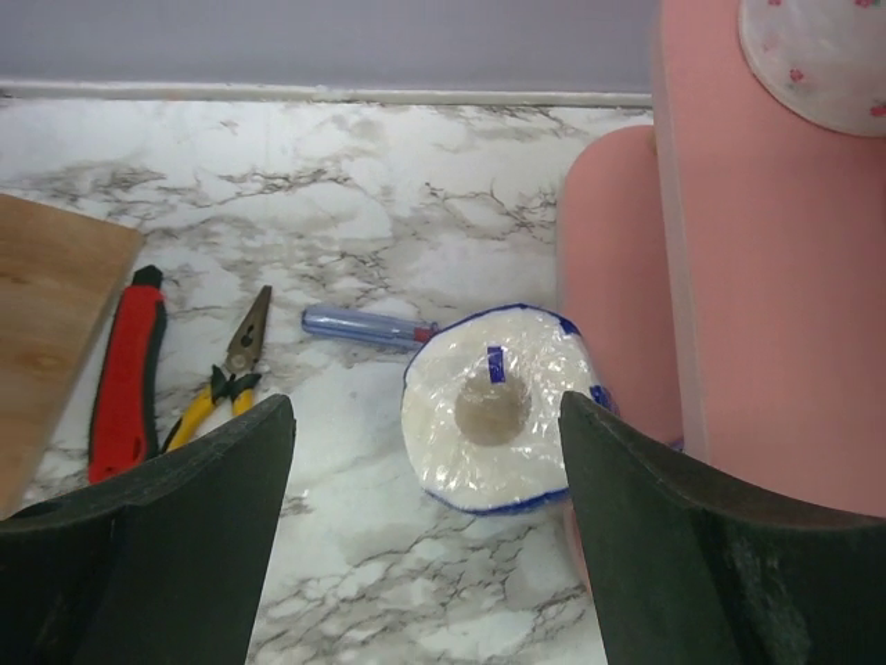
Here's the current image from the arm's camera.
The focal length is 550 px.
Should the camera swing right or left to bring the wooden board near (65, 262) toward the centre of the view? Left
Would the marble have a smaller row number than the white roll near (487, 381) in an image array where row 0 is the top? Yes
Zoomed in at the bottom of this image and scrolling up, which of the marble or the white roll comes into view first? The white roll
